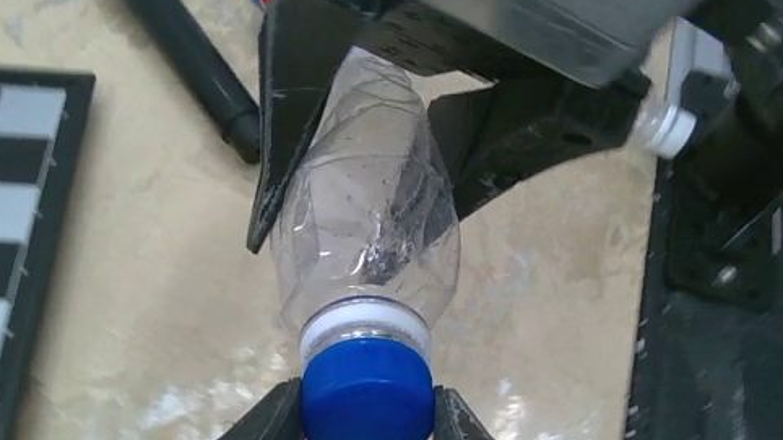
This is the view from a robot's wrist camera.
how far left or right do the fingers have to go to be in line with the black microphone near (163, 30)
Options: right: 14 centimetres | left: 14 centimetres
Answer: left: 14 centimetres
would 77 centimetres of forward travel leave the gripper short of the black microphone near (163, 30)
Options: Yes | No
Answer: No
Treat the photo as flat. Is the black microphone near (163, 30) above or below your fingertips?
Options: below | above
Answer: above
